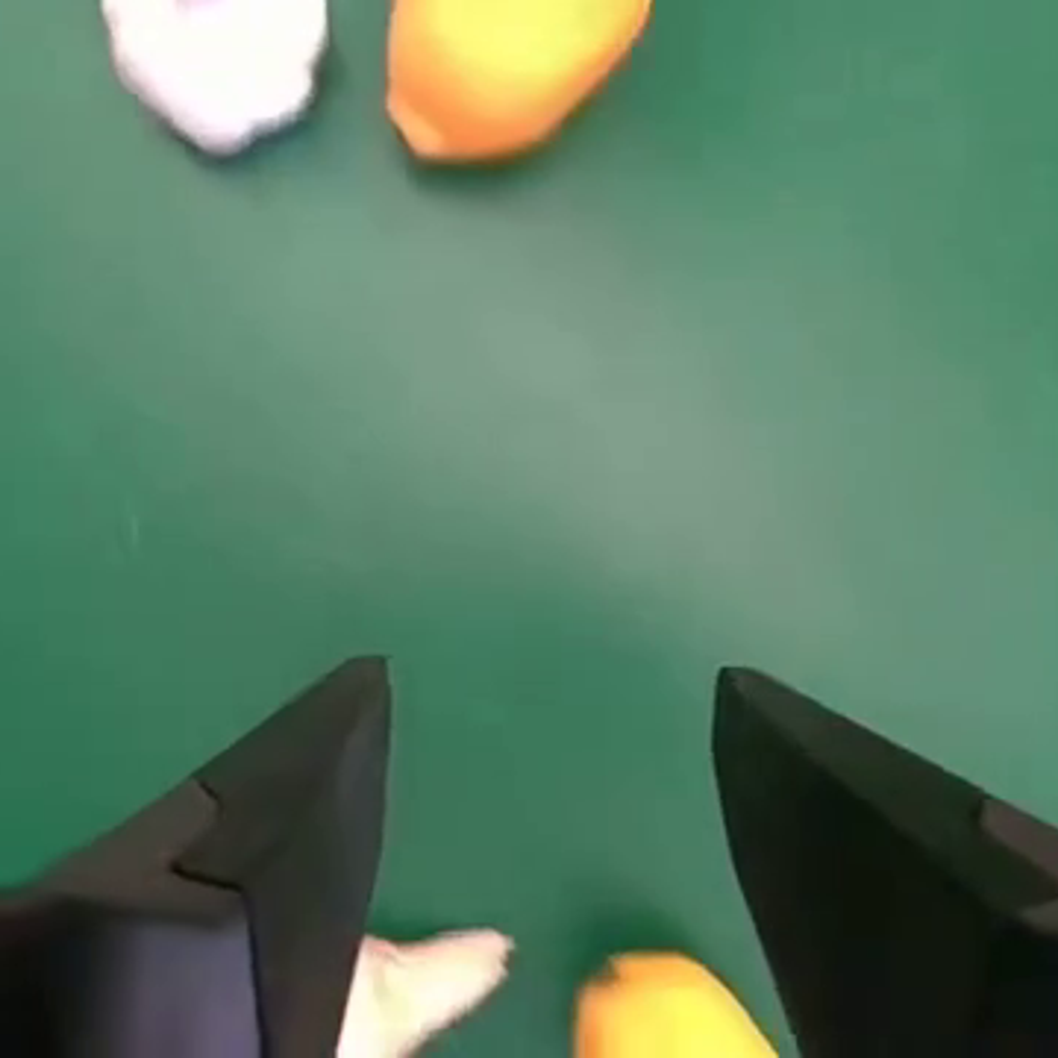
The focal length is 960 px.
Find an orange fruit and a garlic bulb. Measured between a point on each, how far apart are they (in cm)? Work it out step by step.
Orange fruit: pixel (512, 63), depth ≈ 22.5 cm
Garlic bulb: pixel (218, 63), depth ≈ 24.4 cm
Offset in the image plane ≈ 7.5 cm
Depth offset = 24.4 − 22.5 = 1.9 cm
Distance = √(offset in the image plane² + depth offset²) = √(7.5² + 1.9²) = 7.7 cm
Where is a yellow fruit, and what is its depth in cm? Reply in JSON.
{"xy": [674, 1009], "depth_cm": 23.2}
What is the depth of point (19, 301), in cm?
27.2
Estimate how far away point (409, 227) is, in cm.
26.7
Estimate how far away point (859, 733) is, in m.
0.088
